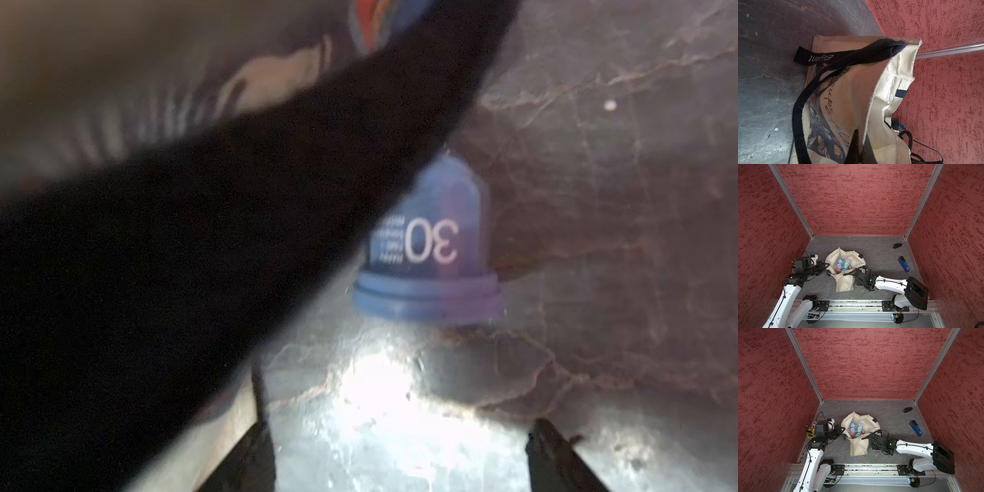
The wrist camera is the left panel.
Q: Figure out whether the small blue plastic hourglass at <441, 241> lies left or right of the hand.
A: right
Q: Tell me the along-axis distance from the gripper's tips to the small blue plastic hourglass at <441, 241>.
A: 33 mm
